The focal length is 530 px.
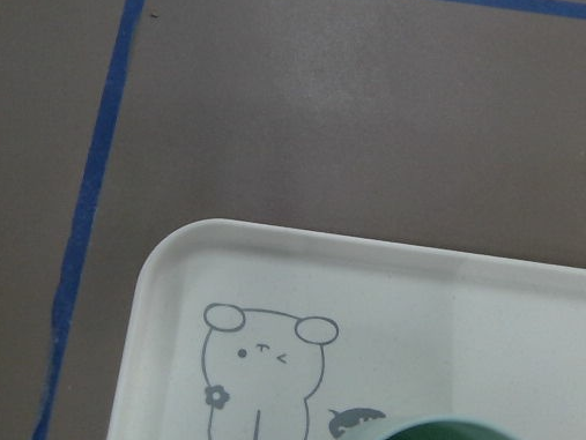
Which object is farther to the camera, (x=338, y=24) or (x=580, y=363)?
(x=338, y=24)

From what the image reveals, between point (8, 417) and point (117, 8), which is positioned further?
point (117, 8)

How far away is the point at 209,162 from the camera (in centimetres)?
25.9

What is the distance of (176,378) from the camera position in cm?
23.2

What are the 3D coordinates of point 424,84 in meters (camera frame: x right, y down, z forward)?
(0.068, -0.070, 0.277)

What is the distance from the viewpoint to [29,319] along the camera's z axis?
236 mm

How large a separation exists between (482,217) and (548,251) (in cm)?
3.5

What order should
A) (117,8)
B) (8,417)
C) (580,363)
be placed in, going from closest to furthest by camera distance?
(8,417) < (580,363) < (117,8)

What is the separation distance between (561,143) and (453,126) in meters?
0.055

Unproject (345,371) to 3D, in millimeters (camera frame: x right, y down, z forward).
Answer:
(23, 67, 238)

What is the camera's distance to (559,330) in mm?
249

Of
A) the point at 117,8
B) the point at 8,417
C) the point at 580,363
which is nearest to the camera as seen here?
the point at 8,417

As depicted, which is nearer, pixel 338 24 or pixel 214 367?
pixel 214 367

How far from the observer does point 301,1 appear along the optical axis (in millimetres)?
284

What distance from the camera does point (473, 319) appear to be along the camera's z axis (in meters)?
0.248

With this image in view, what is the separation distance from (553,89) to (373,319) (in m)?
0.155

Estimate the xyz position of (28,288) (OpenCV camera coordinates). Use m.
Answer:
(-0.121, 0.031, 0.239)

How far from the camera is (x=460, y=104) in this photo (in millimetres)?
276

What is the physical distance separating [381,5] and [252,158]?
0.368 ft

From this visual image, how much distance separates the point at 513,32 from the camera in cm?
28.8

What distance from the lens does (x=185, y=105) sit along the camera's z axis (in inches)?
10.44

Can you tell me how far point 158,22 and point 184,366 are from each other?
174 millimetres

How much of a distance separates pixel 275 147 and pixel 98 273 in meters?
0.103
